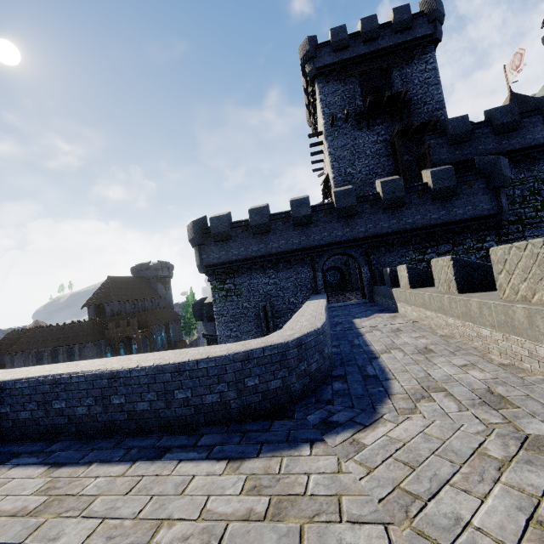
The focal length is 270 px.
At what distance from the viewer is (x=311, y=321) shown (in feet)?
20.2

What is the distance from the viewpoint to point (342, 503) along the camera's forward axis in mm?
2334

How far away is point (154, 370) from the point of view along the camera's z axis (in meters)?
4.20

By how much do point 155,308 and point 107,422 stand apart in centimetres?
6368

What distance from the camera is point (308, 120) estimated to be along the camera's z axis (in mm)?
34188

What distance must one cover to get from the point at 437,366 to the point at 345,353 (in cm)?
219

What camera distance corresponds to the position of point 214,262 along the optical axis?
20.2 m

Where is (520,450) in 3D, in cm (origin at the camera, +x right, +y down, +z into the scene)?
(240, 172, 263)

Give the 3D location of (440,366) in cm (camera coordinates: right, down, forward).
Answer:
(315, 177, 507)

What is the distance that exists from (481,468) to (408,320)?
8009 millimetres

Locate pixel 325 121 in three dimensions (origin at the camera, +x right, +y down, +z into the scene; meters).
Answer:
(4.77, -13.34, 24.05)

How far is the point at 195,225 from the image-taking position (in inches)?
797

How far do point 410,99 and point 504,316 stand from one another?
79.3 ft

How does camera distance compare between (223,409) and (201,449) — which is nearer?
(201,449)

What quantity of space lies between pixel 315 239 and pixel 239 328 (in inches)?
339

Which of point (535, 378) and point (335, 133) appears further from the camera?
point (335, 133)

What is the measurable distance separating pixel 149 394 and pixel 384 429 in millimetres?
3391

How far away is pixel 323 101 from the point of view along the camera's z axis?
24.1 metres

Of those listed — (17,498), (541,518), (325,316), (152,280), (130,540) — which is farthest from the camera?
(152,280)

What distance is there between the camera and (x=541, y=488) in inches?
85.2

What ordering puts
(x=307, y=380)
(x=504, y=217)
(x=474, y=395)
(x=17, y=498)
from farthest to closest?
(x=504, y=217), (x=307, y=380), (x=474, y=395), (x=17, y=498)

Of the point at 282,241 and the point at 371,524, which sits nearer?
the point at 371,524

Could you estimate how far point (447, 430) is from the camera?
3.11m
